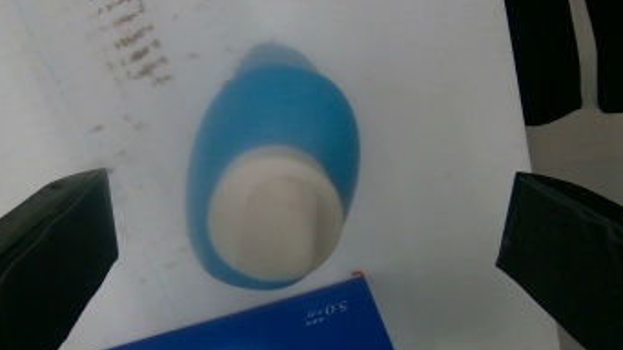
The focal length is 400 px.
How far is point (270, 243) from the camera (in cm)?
9.1
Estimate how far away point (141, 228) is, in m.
0.30
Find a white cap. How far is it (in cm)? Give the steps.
Pixel: (275, 221)
Edges: (219, 186), (333, 243)
Apparent size = sqrt((333 - 219)**2 + (243 - 186)**2) = 127 px
Actual size ~ 3.1 cm
Distance from the camera = focal length * actual size / apparent size = 400 * 3.1 / 127 = 9.8 cm
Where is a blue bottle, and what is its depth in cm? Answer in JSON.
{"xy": [275, 157], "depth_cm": 9.5}
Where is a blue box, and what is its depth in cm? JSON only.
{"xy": [317, 330], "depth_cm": 27.7}
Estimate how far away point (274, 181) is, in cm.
9.0
